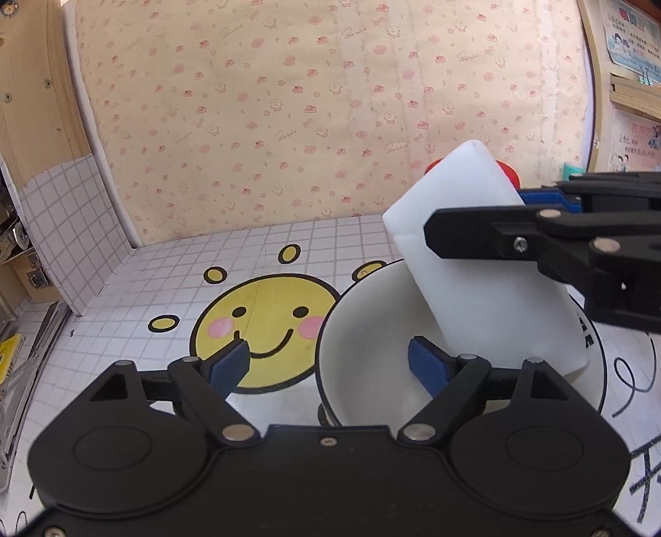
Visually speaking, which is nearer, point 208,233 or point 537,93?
point 537,93

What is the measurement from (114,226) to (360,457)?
0.400 m

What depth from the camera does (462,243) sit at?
0.101m

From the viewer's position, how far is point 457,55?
0.216 metres

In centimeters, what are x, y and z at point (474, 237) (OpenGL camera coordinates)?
(5.0, 1.1, -9.7)

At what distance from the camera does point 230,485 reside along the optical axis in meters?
0.043

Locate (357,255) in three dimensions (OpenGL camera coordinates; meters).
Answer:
(0.026, 0.013, -0.270)

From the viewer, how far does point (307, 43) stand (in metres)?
0.220

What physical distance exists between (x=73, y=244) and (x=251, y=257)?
8.34 inches

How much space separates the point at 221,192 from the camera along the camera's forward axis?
1.052ft

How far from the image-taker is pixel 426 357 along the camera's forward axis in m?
0.109

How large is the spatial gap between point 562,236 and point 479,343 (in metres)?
0.061

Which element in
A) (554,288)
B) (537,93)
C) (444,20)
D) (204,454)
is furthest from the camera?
(537,93)

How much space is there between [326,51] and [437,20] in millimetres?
110

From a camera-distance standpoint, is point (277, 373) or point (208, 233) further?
point (208, 233)

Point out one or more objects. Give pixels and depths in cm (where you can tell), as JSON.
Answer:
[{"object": "white bowl", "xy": [364, 355]}, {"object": "thick white sponge", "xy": [475, 269], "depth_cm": 10.7}]

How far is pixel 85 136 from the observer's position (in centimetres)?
25.9

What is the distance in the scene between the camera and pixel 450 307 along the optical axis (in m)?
0.117
